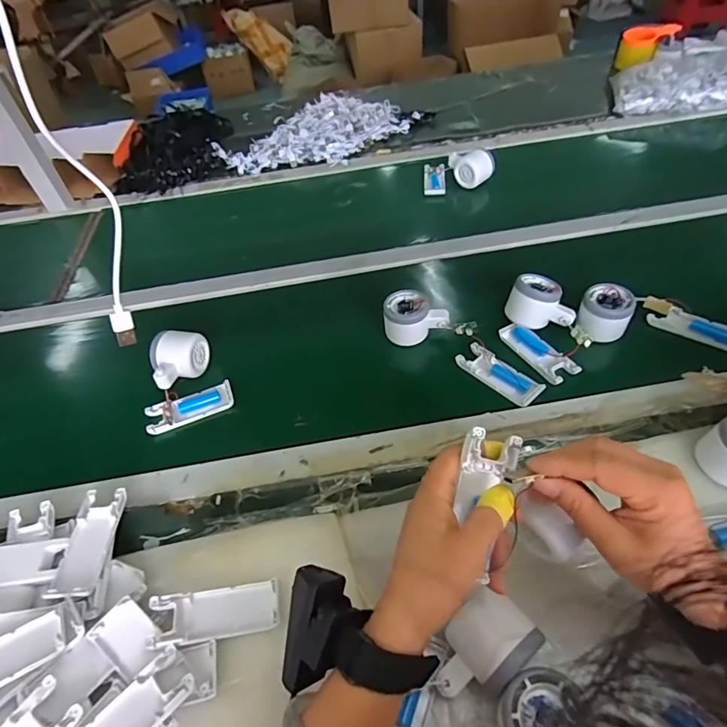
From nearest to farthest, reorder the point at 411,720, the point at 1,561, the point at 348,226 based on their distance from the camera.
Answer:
the point at 411,720 → the point at 1,561 → the point at 348,226

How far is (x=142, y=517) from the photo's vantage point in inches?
18.39

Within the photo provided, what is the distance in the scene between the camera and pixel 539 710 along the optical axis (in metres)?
0.312

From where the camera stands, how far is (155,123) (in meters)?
1.100

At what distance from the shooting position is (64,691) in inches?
14.03

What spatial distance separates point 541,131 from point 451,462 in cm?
91.6

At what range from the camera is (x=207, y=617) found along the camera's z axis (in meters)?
0.385

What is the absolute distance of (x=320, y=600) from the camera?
0.967 feet

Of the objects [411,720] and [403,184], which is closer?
[411,720]

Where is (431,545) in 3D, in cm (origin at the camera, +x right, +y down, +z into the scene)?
(4.3, 11.6, 29.4)

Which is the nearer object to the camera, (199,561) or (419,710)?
(419,710)

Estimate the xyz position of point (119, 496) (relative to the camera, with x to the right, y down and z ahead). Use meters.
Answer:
(-0.248, 0.135, 0.467)

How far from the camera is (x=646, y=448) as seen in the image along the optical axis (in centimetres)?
48.5

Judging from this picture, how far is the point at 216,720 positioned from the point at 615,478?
34.0cm

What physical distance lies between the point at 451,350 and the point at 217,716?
1.513 feet

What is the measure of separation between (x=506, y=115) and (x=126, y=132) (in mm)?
895

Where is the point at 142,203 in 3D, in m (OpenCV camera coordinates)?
(-0.440, -0.319, 0.916)

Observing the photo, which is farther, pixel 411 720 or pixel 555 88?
pixel 555 88

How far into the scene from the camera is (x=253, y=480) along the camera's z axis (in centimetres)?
49.7

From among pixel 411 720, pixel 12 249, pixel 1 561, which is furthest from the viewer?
pixel 12 249

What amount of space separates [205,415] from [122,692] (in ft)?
0.934

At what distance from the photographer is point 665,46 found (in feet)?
3.602

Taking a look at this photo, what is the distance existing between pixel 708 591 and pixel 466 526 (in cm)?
14.0
